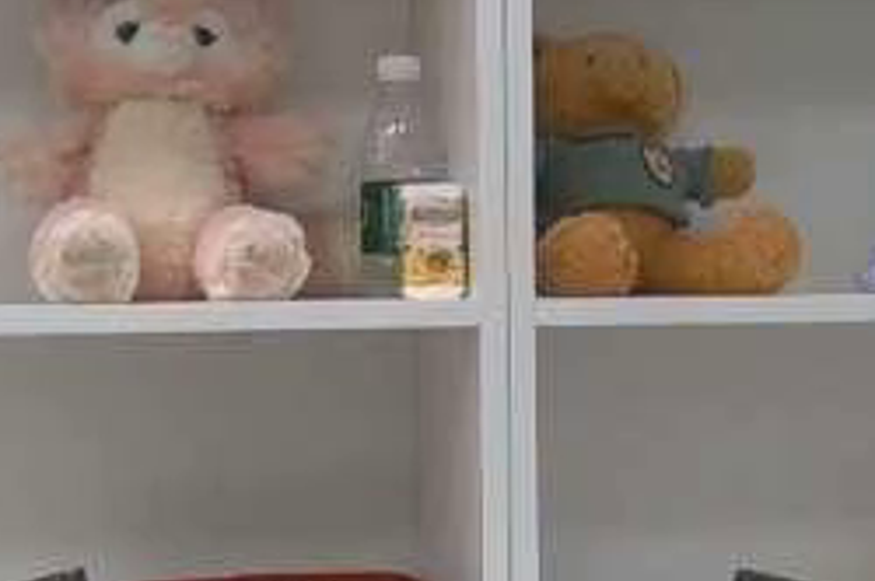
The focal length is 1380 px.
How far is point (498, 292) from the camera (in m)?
0.92
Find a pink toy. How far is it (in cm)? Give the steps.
Pixel: (166, 152)
Endpoints: (54, 126), (313, 126)
Size in pixels = 313 - 54 = 259 px
Actual size ~ 19.0 cm
Distance from the camera = focal length * actual size / size in pixels = 1380 * 19.0 / 259 = 101.2 cm
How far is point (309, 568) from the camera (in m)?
1.14
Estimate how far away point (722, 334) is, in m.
1.19
